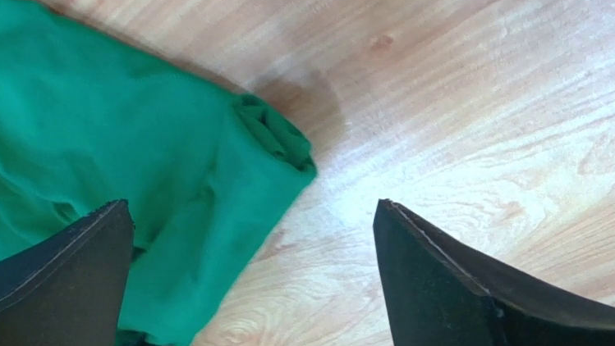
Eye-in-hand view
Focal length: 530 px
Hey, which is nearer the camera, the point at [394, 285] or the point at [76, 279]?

Looks like the point at [76, 279].

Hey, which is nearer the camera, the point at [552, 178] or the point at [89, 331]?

Looks like the point at [89, 331].

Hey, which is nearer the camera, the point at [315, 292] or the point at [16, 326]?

Looks like the point at [16, 326].

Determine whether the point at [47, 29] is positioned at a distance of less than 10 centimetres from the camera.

no

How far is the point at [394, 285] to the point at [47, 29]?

I'd say 21.8 centimetres.

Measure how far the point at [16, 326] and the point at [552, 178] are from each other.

~21.1 centimetres

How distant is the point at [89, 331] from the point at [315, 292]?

17.4 centimetres

